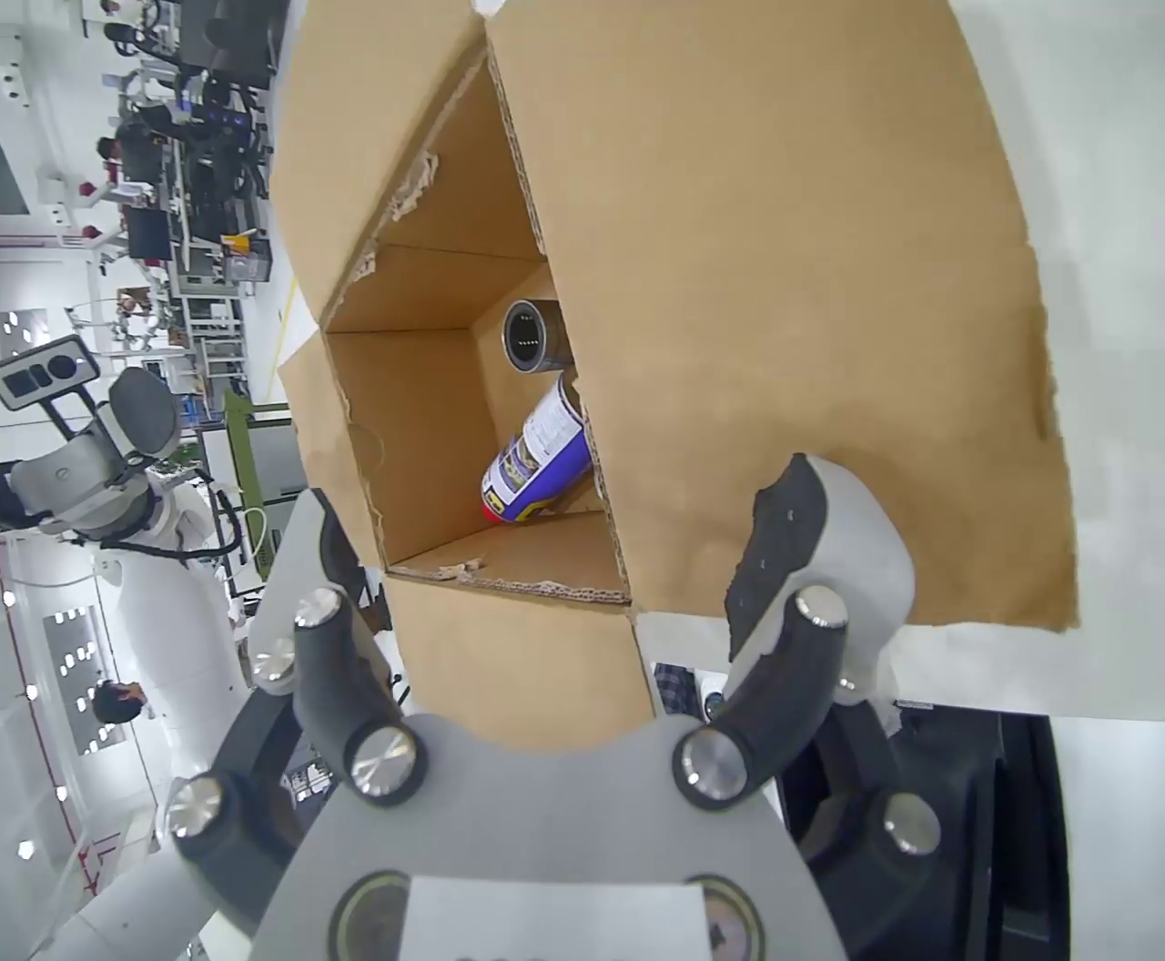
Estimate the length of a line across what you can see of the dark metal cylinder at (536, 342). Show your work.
True size ≈ 5.0 cm
Endpoints: (528, 300), (542, 372)
Apparent size = √((542 - 528)² + (372 - 300)²) = 73 px
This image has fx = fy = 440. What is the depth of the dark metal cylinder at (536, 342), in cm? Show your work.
Distance from the camera = focal length · true size / apparent size = 440 · 5.0 / 73 = 30.1 cm
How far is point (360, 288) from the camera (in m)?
0.331
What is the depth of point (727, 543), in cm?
14.0
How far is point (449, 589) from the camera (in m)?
0.287
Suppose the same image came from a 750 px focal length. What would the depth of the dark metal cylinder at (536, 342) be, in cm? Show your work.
Distance from the camera = focal length · true size / apparent size = 750 · 5.0 / 73 = 51.4 cm
